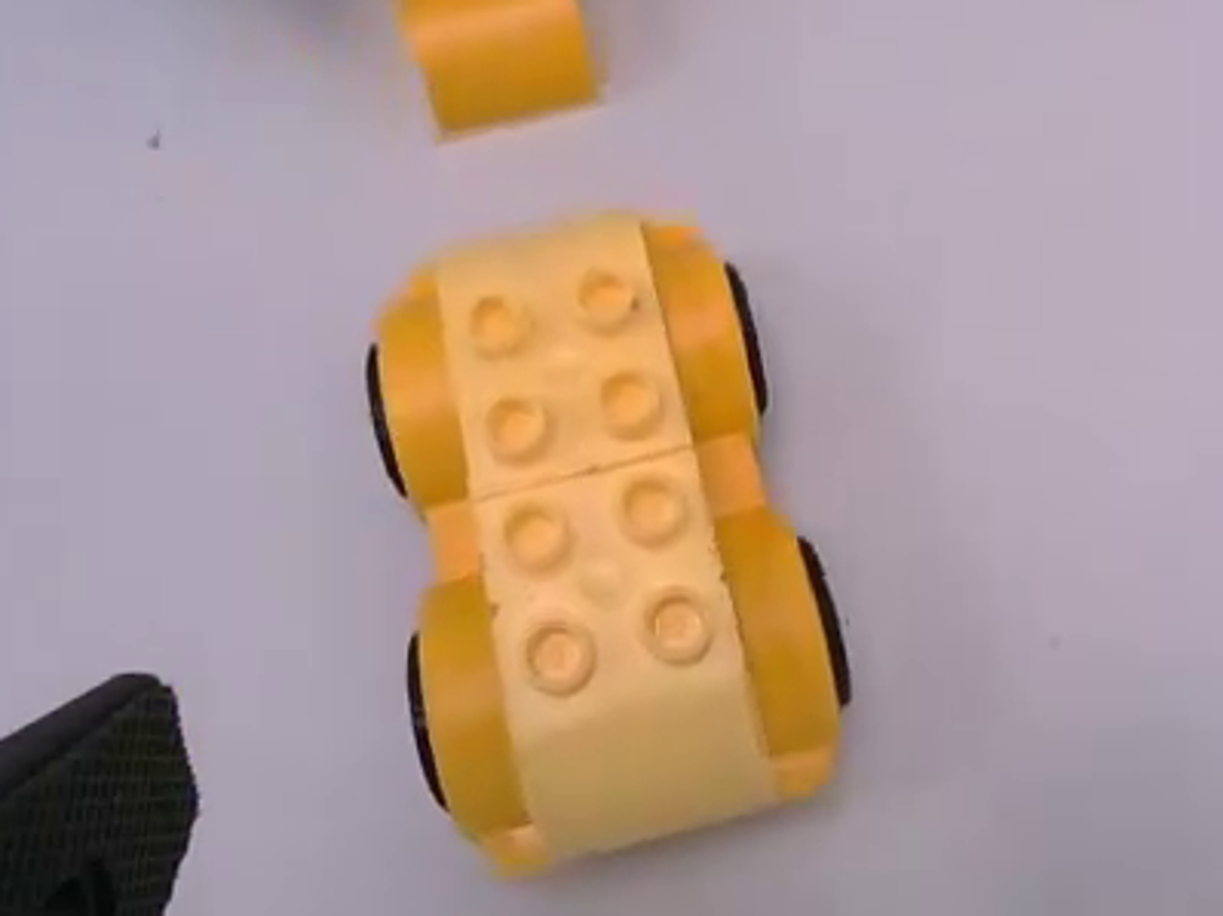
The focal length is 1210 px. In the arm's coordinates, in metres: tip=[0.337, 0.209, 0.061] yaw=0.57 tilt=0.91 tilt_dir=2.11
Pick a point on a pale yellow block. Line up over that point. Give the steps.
Pale yellow block: pixel (629, 696)
Spot straight below the gripper: (745, 793)
Gap right in the image ~ -0.015 m
Gap up in the image ~ 0.011 m
Image right, in the arm's axes = (cos(yaw), sin(yaw)) = (cos(0.57), sin(0.57)) = (0.842, 0.540)
Image up, in the arm's axes = (-sin(yaw), cos(yaw)) = (-0.540, 0.842)
Move = gap right * image right + gap up * image up = -0.015 * (0.842, 0.540) + 0.011 * (-0.540, 0.842) = (-0.019, 0.001) m
New position = tip + move = (0.337, 0.209) + (-0.019, 0.001) = (0.318, 0.210) m
Length of the move = sqrt((-0.019)**2 + 0.001**2) = 0.019 m
Already lined up (within 0.02 m)? 0.019 < 0.02, so yes
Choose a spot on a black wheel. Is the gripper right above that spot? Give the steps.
Black wheel: pixel (819, 586)
Spot straight below the gripper: (745, 793)
Gap right in the image ~ 0.011 m
Gap up in the image ~ 0.028 m
Image right, in the arm's axes = (cos(yaw), sin(yaw)) = (cos(0.57), sin(0.57)) = (0.842, 0.540)
Image up, in the arm's axes = (-sin(yaw), cos(yaw)) = (-0.540, 0.842)
Move = gap right * image right + gap up * image up = 0.011 * (0.842, 0.540) + 0.028 * (-0.540, 0.842) = (-0.006, 0.030) m
New position = tip + move = (0.337, 0.209) + (-0.006, 0.030) = (0.331, 0.239) m
Length of the move = sqrt((-0.006)**2 + 0.030**2) = 0.031 m
Lined up (within 0.02 m)? 0.031 >= 0.02, so no
